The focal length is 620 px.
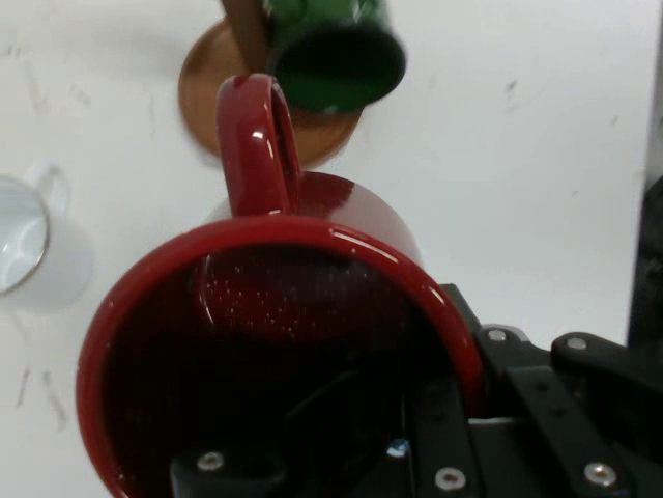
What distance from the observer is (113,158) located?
1.612ft

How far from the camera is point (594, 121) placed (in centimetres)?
47.0

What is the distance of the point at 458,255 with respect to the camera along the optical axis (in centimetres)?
45.7

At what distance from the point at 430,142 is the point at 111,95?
25.6 cm

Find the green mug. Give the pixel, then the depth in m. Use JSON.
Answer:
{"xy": [336, 47], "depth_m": 0.384}

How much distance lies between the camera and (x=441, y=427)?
112 mm

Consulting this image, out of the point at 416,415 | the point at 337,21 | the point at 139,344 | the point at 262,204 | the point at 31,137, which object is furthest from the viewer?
the point at 31,137

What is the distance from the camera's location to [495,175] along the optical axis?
1.532 ft

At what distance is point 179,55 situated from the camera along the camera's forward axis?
1.667ft

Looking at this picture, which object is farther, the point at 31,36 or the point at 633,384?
the point at 31,36

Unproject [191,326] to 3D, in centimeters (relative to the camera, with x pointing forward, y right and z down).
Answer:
(19.1, -4.3, 2.4)

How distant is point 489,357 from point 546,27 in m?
0.426

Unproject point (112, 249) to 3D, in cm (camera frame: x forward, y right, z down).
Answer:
(47.5, -16.6, 0.1)

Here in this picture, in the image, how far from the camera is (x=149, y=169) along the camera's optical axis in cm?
48.7

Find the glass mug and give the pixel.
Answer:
(23,230)

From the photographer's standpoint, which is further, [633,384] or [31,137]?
[31,137]

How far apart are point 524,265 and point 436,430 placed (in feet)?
1.177

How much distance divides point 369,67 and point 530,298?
195mm

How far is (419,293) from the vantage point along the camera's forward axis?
0.135m

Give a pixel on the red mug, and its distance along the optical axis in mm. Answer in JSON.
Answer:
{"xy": [280, 343], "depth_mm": 203}
